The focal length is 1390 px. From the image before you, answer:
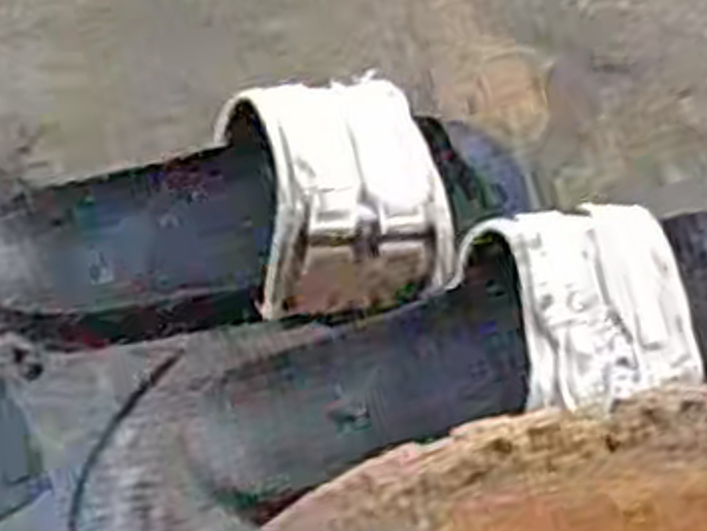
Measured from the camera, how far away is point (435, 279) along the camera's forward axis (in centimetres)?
62.6

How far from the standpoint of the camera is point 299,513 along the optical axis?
504 millimetres

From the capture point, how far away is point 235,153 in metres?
0.683

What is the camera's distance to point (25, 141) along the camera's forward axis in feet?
2.376

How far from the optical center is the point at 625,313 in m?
0.566

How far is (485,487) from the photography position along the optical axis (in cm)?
50.8

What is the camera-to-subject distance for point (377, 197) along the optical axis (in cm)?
62.0

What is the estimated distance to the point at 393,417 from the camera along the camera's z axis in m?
0.612

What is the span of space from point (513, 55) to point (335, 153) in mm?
148

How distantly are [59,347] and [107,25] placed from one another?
19.0 centimetres

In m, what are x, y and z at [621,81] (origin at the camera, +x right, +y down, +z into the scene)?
(0.140, -0.096, 0.709)

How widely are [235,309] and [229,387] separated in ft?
0.131

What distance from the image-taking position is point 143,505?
612 millimetres

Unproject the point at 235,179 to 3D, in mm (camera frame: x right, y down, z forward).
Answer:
(-55, -42, 676)

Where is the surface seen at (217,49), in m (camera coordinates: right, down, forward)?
(-0.069, -0.112, 0.723)

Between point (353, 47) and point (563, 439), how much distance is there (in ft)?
0.943
